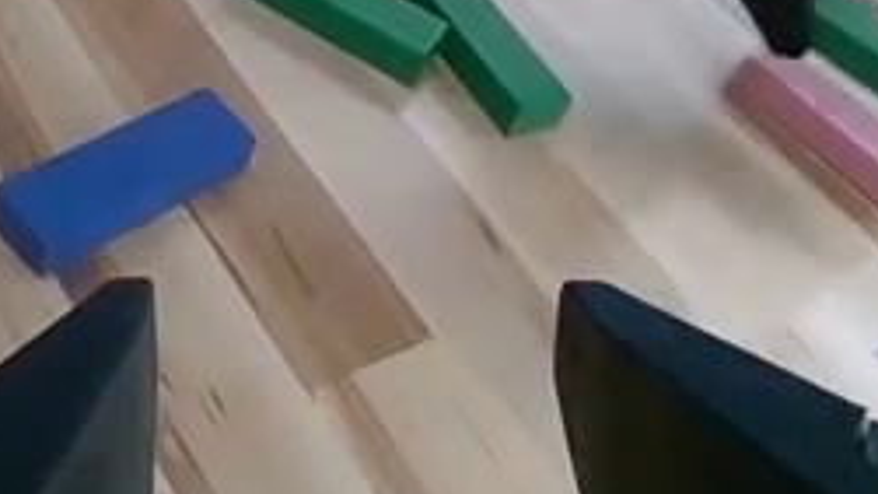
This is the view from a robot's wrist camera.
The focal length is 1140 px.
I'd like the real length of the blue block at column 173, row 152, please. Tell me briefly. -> I'd put the blue block at column 173, row 152 at 7.6 cm.
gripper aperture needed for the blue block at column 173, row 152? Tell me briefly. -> My estimate is 2.8 cm.
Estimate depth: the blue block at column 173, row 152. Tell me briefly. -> Somewhere near 31.9 cm.
